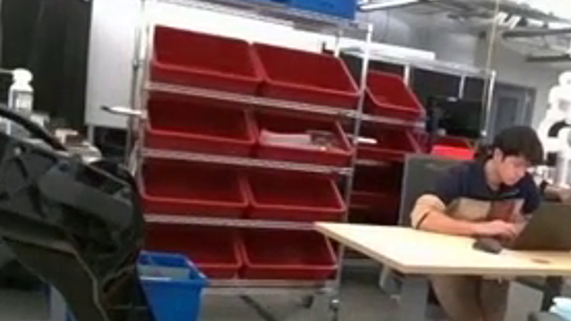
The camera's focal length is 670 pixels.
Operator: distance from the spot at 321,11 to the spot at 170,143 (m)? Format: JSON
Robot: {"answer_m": 1.03}
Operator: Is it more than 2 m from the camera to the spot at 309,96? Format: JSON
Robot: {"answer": true}
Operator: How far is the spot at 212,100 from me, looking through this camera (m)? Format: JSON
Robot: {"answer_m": 3.31}
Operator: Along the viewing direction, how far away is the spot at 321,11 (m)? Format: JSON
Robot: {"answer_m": 3.48}
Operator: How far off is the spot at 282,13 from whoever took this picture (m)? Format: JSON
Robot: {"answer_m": 3.51}
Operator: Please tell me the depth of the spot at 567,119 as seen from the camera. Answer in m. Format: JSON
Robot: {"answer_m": 3.24}
